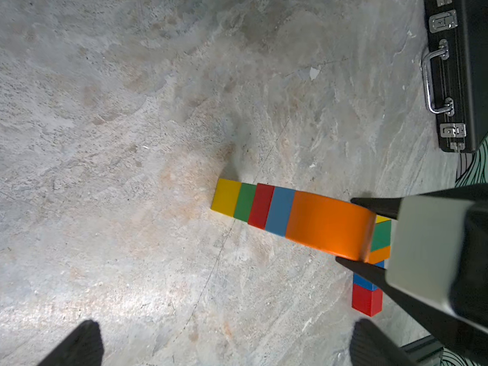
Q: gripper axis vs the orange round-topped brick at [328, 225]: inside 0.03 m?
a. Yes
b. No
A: b.
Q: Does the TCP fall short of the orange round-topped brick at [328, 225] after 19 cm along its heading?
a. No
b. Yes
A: a.
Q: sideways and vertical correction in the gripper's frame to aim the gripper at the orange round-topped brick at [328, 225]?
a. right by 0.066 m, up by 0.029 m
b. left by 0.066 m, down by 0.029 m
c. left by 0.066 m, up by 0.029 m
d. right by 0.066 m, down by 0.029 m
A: d.
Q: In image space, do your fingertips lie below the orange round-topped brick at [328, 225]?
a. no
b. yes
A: b.
